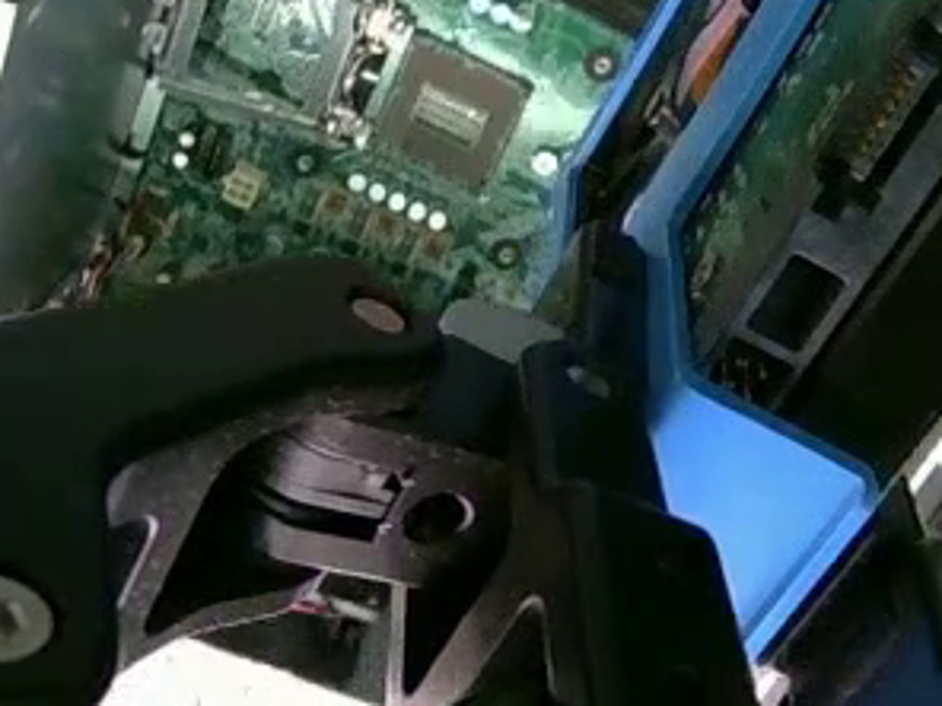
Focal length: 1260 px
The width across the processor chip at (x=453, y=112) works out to 4.0 cm.
